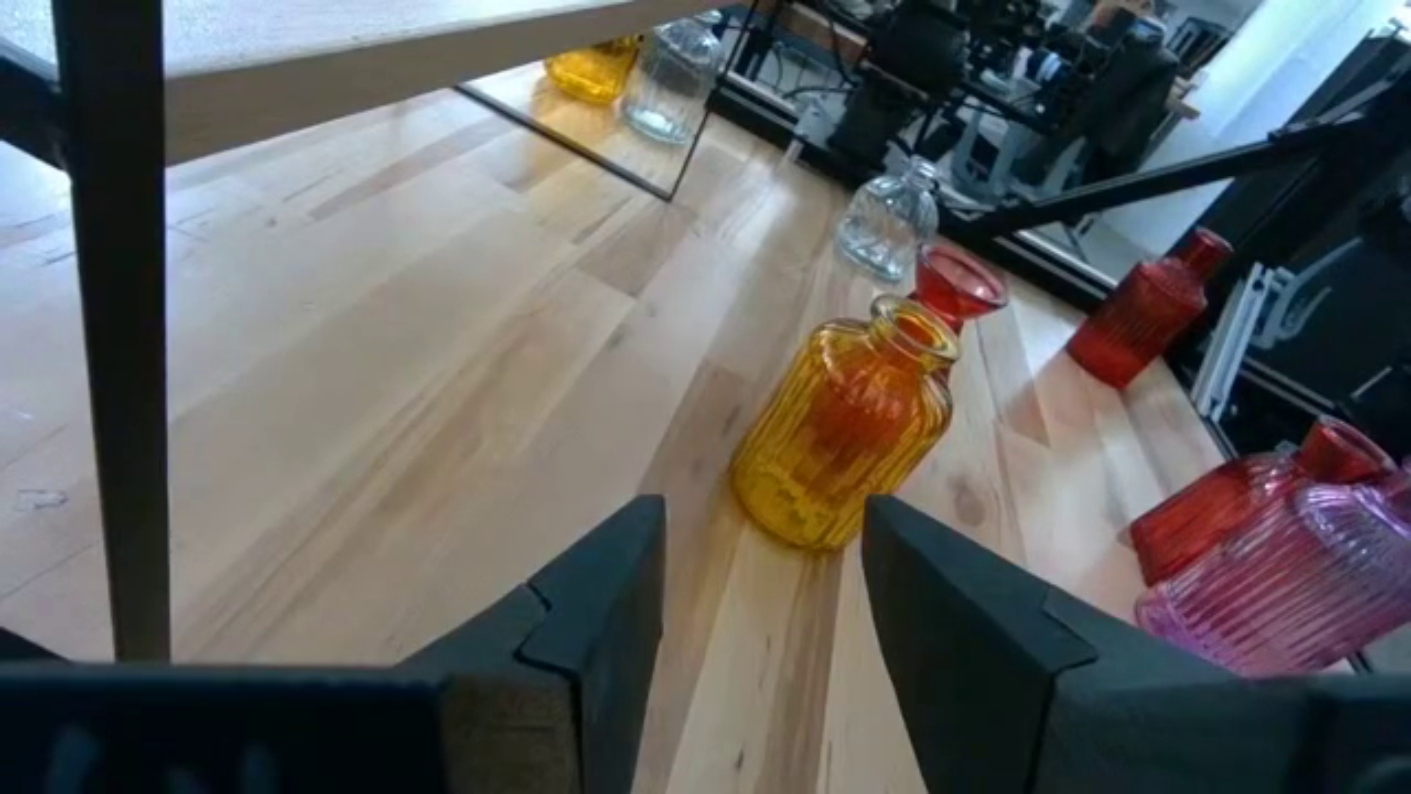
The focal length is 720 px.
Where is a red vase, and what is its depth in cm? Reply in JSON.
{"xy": [1154, 305], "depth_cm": 53.8}
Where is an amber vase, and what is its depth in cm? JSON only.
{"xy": [849, 426], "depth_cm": 25.0}
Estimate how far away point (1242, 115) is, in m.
3.180
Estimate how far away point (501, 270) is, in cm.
34.1
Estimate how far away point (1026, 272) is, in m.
0.698
